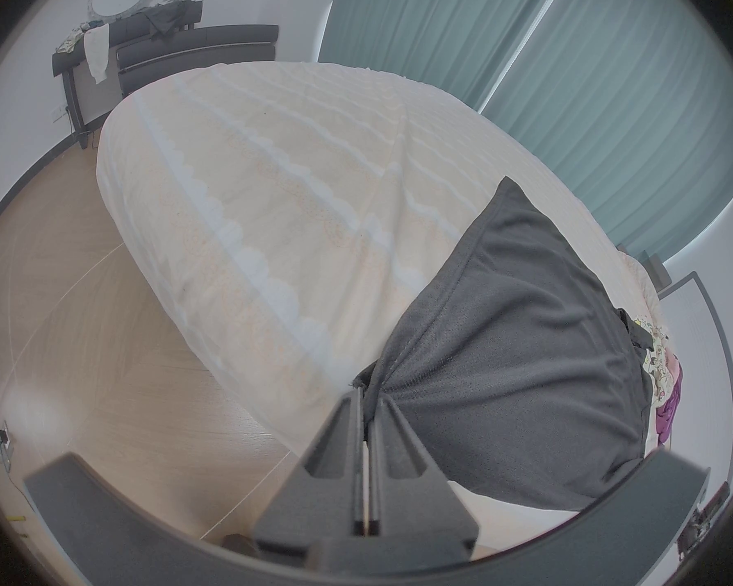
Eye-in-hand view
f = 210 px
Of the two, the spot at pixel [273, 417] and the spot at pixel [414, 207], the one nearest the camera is the spot at pixel [273, 417].
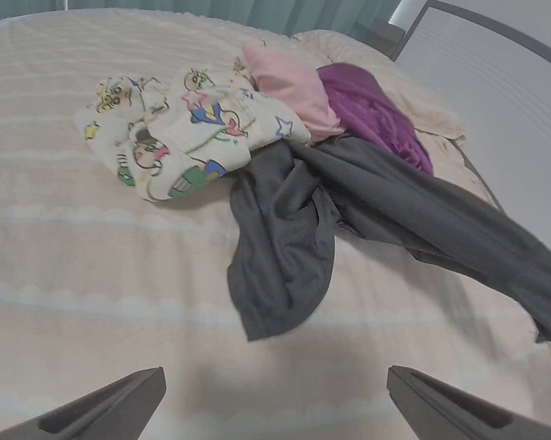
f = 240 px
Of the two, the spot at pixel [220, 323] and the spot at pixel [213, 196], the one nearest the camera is the spot at pixel [220, 323].
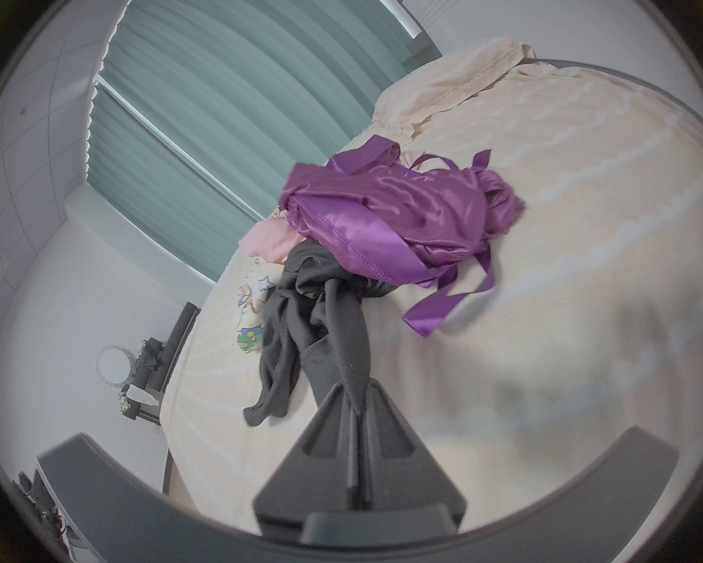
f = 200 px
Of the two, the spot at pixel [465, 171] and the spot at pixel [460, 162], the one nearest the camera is the spot at pixel [465, 171].
